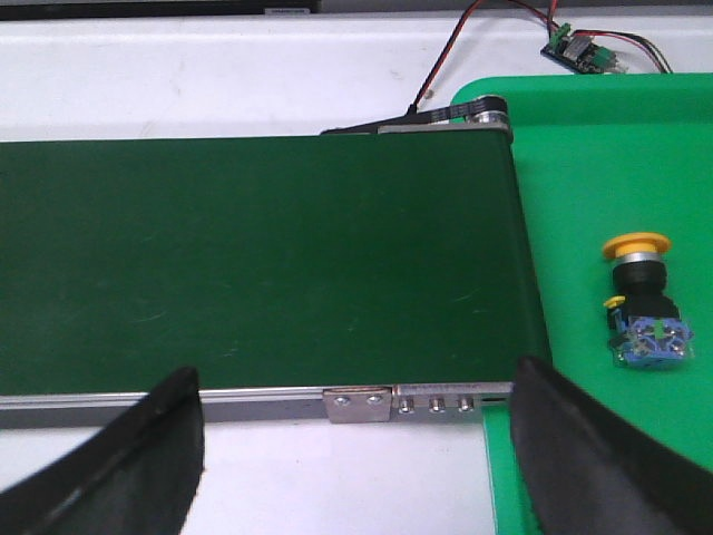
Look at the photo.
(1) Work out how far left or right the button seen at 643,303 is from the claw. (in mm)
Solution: Right 158 millimeters.
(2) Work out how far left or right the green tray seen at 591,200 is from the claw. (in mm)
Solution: Right 156 millimeters.
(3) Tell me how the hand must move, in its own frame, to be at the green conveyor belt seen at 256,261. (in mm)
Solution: Left 54 millimeters, then down 31 millimeters, then forward 164 millimeters.
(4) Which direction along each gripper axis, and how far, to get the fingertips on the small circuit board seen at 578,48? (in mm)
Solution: Right 167 millimeters, then up 70 millimeters, then forward 356 millimeters.
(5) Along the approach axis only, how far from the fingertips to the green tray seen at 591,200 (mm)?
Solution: 266 millimeters.
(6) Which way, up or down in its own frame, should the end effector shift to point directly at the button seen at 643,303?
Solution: Down.
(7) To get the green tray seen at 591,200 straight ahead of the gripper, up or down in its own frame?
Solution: Down.
